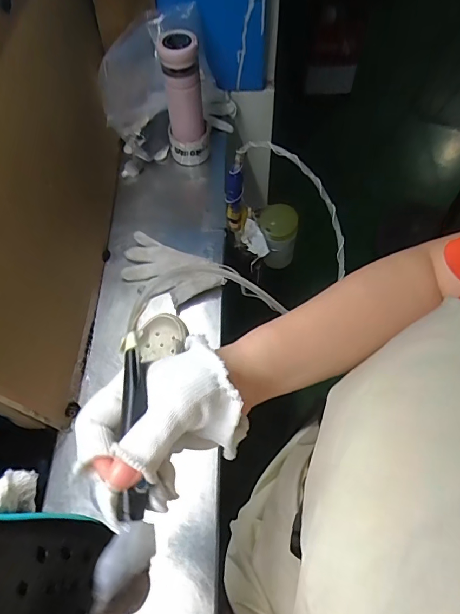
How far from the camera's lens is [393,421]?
0.228 meters

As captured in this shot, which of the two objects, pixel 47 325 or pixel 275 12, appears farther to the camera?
pixel 275 12

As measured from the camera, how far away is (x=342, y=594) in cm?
20.6

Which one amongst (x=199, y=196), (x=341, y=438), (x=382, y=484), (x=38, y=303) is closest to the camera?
(x=382, y=484)

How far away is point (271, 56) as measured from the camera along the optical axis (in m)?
0.993

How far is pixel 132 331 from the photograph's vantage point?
0.924 ft

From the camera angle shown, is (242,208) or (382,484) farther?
(242,208)

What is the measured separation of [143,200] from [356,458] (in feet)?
2.419

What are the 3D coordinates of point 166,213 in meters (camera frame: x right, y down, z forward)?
(-0.128, -0.189, 0.848)

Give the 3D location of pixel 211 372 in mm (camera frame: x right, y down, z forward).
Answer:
(-12, 42, 268)

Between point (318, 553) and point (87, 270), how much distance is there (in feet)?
1.961

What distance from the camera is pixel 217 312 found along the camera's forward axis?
72.4cm

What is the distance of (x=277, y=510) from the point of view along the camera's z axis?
1.236ft

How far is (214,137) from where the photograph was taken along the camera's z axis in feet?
3.102

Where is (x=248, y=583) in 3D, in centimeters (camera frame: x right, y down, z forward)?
(1.7, 25.2, 38.4)

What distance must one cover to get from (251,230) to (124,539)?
2.285ft

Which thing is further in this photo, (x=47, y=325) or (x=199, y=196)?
(x=199, y=196)

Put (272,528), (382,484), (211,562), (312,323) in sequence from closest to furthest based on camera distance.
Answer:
1. (382,484)
2. (312,323)
3. (272,528)
4. (211,562)

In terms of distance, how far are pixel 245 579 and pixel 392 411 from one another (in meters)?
0.261

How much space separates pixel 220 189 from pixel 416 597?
0.805m

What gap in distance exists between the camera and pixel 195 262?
2.393 feet

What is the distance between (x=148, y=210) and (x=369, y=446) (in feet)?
2.337

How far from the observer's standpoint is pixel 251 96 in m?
1.010
